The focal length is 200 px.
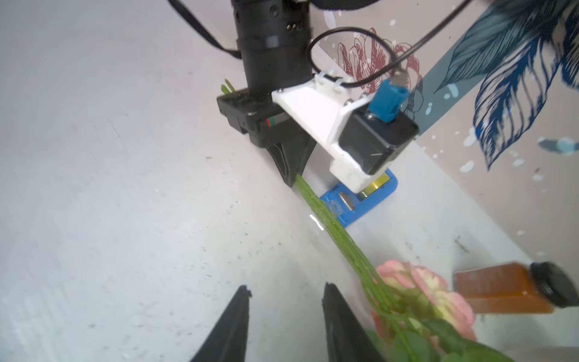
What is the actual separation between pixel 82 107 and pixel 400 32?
1.906 feet

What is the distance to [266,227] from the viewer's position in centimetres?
24.7

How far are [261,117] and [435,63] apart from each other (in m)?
0.473

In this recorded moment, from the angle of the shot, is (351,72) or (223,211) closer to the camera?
(223,211)

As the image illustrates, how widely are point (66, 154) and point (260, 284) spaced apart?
0.239m

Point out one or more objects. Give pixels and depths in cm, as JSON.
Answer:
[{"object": "blooms", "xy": [422, 287], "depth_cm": 17.9}]

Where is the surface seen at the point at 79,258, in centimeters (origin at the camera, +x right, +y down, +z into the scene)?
(-18.1, 6.5, 17.6)

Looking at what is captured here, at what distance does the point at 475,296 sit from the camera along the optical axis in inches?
10.61

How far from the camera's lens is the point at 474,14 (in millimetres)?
366

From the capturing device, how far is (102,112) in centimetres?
24.5

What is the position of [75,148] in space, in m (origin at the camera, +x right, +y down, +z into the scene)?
(-0.227, -0.030, 0.216)

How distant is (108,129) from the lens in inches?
9.39

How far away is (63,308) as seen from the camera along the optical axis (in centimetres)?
15.8

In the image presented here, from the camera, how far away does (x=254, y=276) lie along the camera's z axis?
0.217 meters

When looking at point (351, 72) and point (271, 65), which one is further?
point (351, 72)

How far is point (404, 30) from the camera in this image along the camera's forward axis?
1.452 ft

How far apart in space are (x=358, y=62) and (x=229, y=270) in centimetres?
54.9

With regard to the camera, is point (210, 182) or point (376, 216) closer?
point (210, 182)
